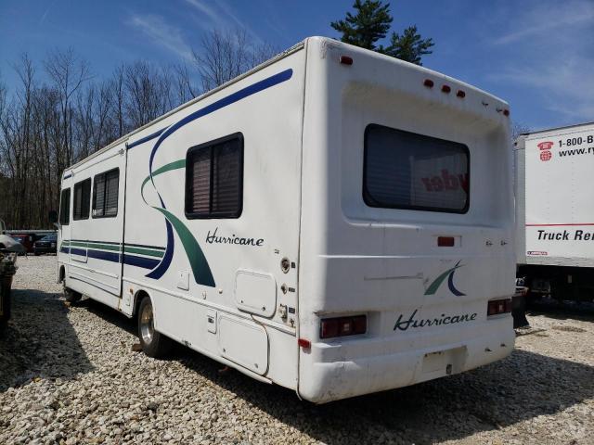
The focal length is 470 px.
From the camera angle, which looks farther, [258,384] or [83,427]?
[258,384]

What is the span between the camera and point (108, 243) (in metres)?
6.98

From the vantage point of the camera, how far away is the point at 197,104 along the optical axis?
472cm

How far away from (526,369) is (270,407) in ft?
10.7

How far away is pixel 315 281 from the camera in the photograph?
3145 millimetres

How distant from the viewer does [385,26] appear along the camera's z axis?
75.6 feet

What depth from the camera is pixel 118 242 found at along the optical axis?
6.57m

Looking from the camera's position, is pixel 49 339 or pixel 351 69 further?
pixel 49 339

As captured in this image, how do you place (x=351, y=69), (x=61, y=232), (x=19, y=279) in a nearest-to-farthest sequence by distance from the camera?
1. (x=351, y=69)
2. (x=61, y=232)
3. (x=19, y=279)

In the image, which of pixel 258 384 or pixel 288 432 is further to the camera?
pixel 258 384

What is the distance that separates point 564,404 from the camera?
446cm

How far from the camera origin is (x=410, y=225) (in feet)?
11.9

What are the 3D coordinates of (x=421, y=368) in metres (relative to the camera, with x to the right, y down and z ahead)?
(0.97, 1.13, 3.63)

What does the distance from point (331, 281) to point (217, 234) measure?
4.83 ft

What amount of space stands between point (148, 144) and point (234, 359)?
3082 mm

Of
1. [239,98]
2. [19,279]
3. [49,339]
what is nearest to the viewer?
[239,98]

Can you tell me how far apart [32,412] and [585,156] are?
892 cm

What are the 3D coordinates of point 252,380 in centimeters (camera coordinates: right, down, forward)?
(-46, 164, 486)

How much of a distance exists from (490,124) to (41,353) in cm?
571

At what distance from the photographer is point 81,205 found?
27.8 feet

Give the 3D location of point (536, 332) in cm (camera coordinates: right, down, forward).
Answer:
(390, 179, 763)

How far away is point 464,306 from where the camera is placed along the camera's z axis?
4.02 metres

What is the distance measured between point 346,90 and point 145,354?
4196mm
